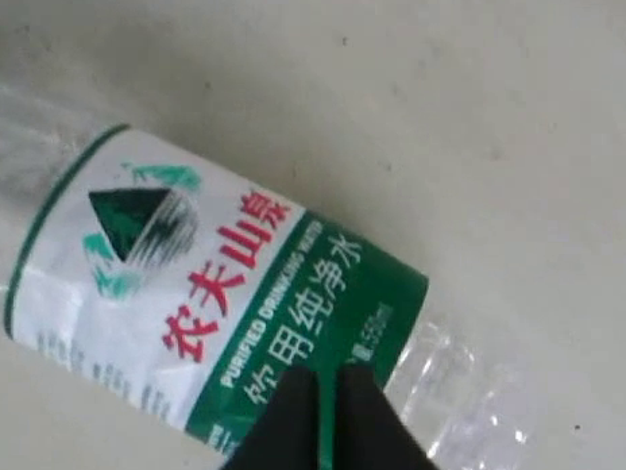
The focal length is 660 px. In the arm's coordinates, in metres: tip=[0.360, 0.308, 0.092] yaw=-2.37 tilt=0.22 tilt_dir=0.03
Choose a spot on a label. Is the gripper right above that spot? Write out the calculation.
Label: pixel (172, 280)
Spot straight below the gripper: (354, 329)
Error right in the image ~ -0.045 m
Error up in the image ~ 0.009 m
Image right, in the arm's axes = (cos(yaw), sin(yaw)) = (cos(-2.37), sin(-2.37)) = (-0.717, -0.697)
Image up, in the arm's axes = (-sin(yaw), cos(yaw)) = (0.697, -0.717)
Move = error right * image right + error up * image up = -0.045 * (-0.717, -0.697) + 0.009 * (0.697, -0.717) = (0.039, 0.025) m
Target = tip + move = (0.360, 0.308) + (0.039, 0.025) = (0.399, 0.333) m
Distance to move = sqrt(0.039**2 + 0.025**2) = 0.046 m
Lined up (within 0.02 m)? 0.046 >= 0.02, so no
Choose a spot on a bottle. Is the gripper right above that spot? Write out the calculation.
Bottle: pixel (459, 422)
Spot straight below the gripper: (354, 329)
Error right in the image ~ 0.031 m
Error up in the image ~ -0.043 m
Image right, in the arm's axes = (cos(yaw), sin(yaw)) = (cos(-2.37), sin(-2.37)) = (-0.717, -0.697)
Image up, in the arm's axes = (-sin(yaw), cos(yaw)) = (0.697, -0.717)
Move = error right * image right + error up * image up = 0.031 * (-0.717, -0.697) + (-0.043) * (0.697, -0.717) = (-0.052, 0.009) m
Target = tip + move = (0.360, 0.308) + (-0.052, 0.009) = (0.308, 0.317) m
Distance to move = sqrt((-0.052)**2 + 0.009**2) = 0.053 m
Lined up (within 0.02 m)? 0.053 >= 0.02, so no
